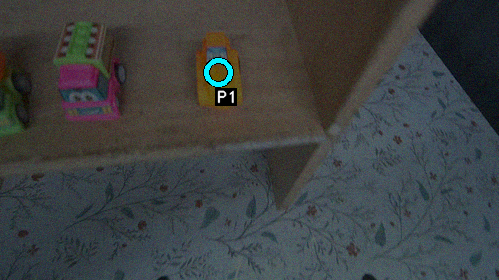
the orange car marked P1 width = 29 millimeters.
